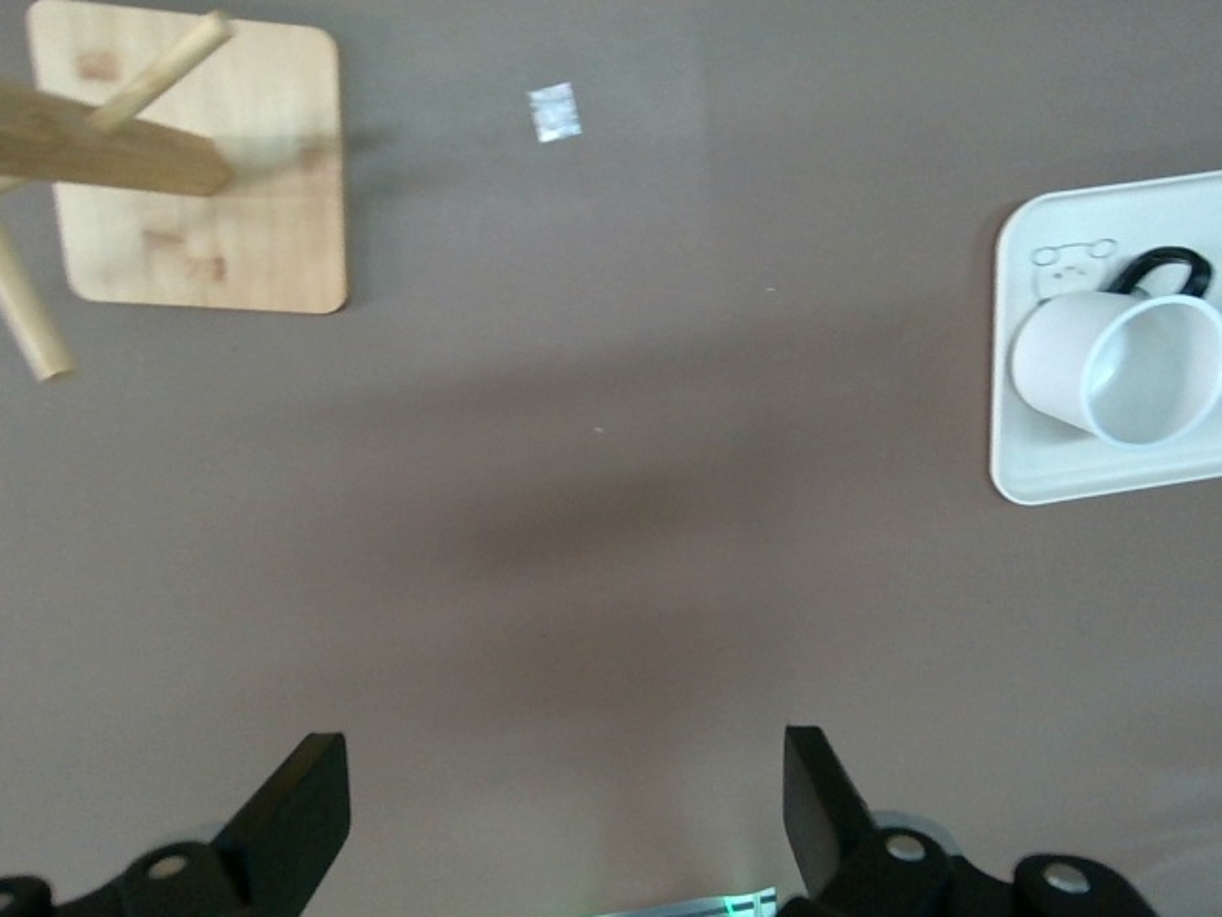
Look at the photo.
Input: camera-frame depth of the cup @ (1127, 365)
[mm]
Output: ~520 millimeters.
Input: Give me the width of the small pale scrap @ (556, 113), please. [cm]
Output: ~2.9 centimeters.
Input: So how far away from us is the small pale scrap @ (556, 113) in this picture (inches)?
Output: ~17.5 inches.
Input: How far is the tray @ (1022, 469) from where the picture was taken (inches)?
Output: ~21.3 inches.
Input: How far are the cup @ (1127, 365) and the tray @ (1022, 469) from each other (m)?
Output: ~0.100 meters.
